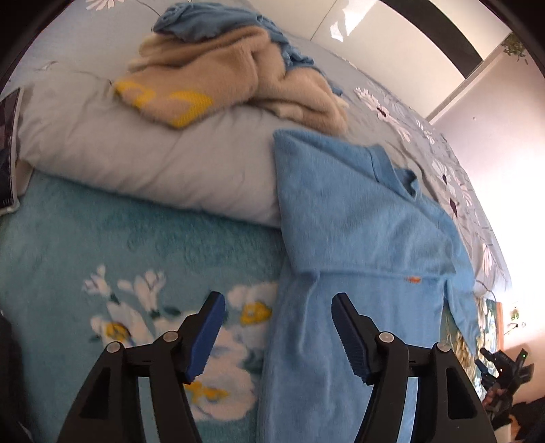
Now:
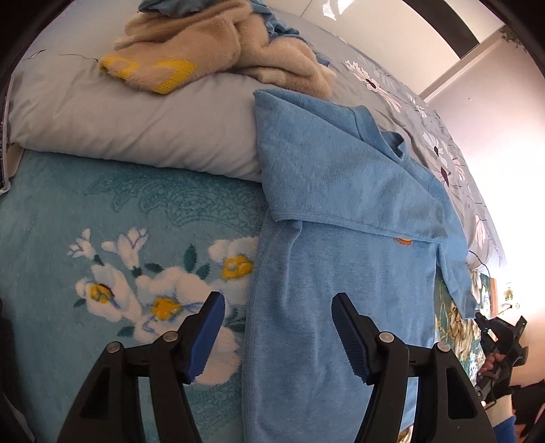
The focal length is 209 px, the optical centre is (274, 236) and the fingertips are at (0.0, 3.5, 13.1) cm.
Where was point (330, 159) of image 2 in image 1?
[348, 206]
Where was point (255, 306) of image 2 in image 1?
[273, 350]
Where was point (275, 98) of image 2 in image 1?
[296, 142]
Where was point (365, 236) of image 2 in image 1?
[378, 279]
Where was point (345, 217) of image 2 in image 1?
[360, 263]
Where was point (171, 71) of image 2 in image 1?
[188, 105]
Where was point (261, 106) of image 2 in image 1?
[281, 150]
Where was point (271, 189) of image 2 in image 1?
[291, 242]
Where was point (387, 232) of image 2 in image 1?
[398, 273]
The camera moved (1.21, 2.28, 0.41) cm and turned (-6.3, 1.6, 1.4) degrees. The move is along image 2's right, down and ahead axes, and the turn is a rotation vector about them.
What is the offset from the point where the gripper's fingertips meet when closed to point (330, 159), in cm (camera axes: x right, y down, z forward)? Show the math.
In image 1: (348, 206)
Lens distortion: too large to triangulate
Estimated depth ≈ 19.8 cm
Right of the camera ≈ 5.7 cm
Down from the camera ≈ -7.9 cm
From the fingertips = (right, down, depth) - fingertips = (5.7, -7.9, 19.8) - (0.0, 3.5, 13.1) = (5.7, -11.4, 6.7) cm
If I closed now, would that point be between the fingertips? no
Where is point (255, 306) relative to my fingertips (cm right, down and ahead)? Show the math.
In image 1: (273, 350)
Lens distortion: too large to triangulate
Estimated depth ≈ 17.2 cm
Right of the camera ≈ -1.6 cm
Down from the camera ≈ 6.0 cm
From the fingertips = (right, down, depth) - fingertips = (-1.6, 6.0, 17.2) - (0.0, 3.5, 13.1) = (-1.6, 2.5, 4.1) cm
If I closed now, would that point be between the fingertips? no
